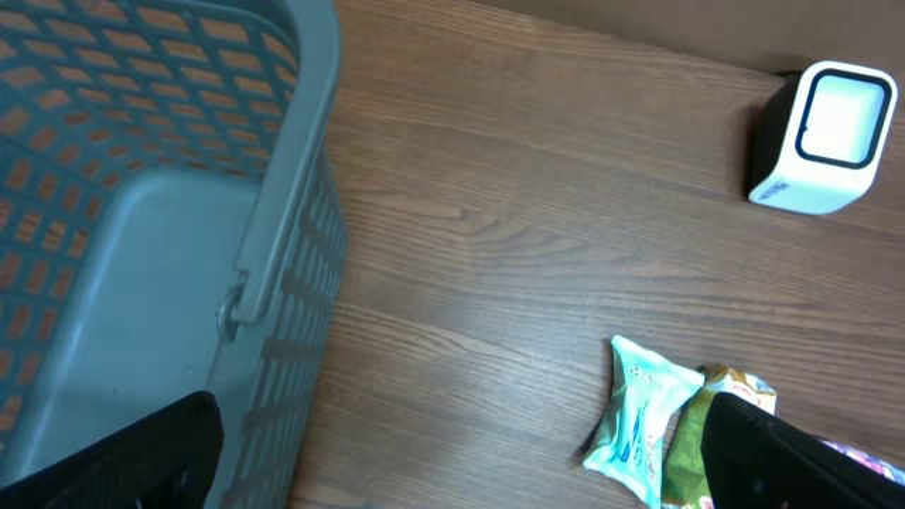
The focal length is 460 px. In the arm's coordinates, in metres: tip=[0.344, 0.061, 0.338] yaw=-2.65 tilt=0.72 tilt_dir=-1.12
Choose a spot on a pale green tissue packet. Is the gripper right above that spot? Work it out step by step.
Pale green tissue packet: pixel (655, 383)
Spot straight below the gripper: (437, 389)
Error right in the picture ≈ 0.193 m
Error up in the picture ≈ 0.008 m
Picture right, in the arm's axes = (cos(yaw), sin(yaw)) = (cos(-2.65), sin(-2.65)) = (-0.882, -0.472)
Picture up, in the arm's axes = (-sin(yaw), cos(yaw)) = (0.472, -0.882)
Move = error right × picture right + error up × picture up = 0.193 × (-0.882, -0.472) + 0.008 × (0.472, -0.882) = (-0.166, -0.098) m
New position = tip + move = (0.344, 0.061) + (-0.166, -0.098) = (0.178, -0.037) m
Distance to move = √((-0.166)² + (-0.098)²) = 0.193 m
Lined up (within 0.02 m)? 0.193 ≥ 0.02, so no
